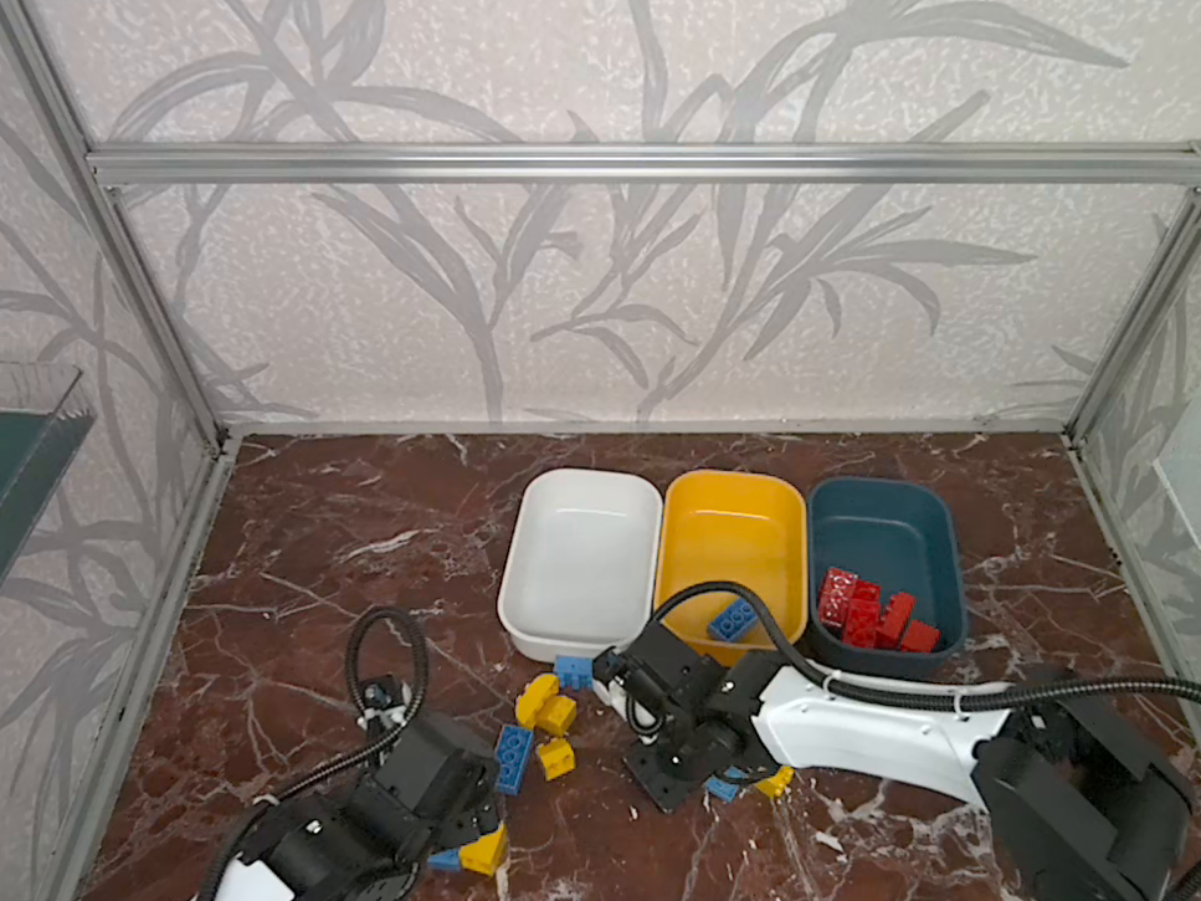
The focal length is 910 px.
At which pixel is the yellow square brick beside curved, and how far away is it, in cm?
(557, 715), 94.5 cm
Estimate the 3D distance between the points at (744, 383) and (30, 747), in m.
0.910
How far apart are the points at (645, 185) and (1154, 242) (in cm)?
59.7
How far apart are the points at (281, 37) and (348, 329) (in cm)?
35.7
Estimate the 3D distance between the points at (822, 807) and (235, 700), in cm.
62.2
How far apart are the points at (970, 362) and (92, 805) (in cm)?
115.4
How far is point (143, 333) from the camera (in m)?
1.098
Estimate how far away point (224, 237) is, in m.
1.045
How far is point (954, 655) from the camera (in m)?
0.996
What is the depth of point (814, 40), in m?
0.891
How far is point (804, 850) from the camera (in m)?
0.878
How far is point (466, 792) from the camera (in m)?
0.642
